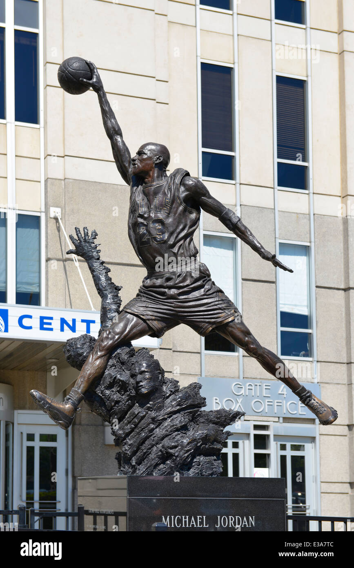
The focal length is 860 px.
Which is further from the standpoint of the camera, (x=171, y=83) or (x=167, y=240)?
(x=171, y=83)

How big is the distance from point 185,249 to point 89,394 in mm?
1511

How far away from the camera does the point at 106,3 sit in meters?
16.2

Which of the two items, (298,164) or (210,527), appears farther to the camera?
(298,164)

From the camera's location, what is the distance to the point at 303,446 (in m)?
17.3

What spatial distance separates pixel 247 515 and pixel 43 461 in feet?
29.9

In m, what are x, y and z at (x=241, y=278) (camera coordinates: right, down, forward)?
(1.30, -0.10, 17.20)

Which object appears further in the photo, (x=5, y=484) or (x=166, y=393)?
(x=5, y=484)

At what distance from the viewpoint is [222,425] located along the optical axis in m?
7.49

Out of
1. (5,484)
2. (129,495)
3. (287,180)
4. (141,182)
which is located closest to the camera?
(129,495)

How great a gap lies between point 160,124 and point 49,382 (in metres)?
5.37

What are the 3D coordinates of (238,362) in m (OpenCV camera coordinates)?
(1.21, 1.54, 16.84)

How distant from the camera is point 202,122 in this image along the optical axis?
57.2 ft

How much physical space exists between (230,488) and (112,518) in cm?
96

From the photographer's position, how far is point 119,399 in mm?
7281

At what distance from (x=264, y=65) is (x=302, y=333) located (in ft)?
18.6

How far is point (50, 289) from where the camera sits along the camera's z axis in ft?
49.7

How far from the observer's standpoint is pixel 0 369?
15.2m

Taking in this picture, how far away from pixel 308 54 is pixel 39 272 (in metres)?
7.81

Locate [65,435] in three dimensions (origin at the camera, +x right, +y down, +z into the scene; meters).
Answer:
(-2.03, 2.75, 15.54)

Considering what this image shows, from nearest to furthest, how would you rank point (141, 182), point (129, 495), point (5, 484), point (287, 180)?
point (129, 495) → point (141, 182) → point (5, 484) → point (287, 180)

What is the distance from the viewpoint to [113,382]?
731cm

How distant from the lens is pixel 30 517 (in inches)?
333
